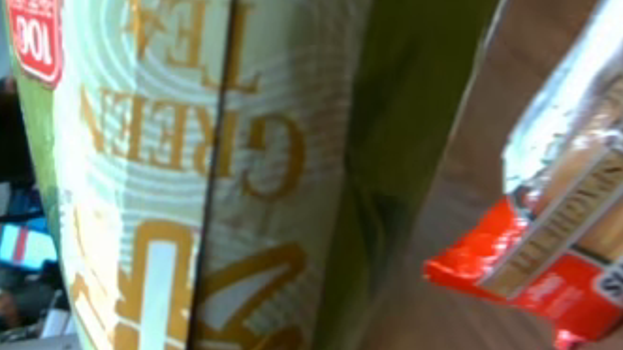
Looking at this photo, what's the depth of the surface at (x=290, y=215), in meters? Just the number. 0.061
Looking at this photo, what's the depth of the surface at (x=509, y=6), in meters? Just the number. 0.448
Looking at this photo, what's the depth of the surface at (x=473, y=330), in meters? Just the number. 0.419
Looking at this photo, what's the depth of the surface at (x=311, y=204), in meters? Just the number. 0.062
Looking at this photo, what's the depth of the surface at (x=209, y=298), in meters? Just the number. 0.061
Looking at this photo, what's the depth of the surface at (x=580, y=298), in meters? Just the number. 0.317
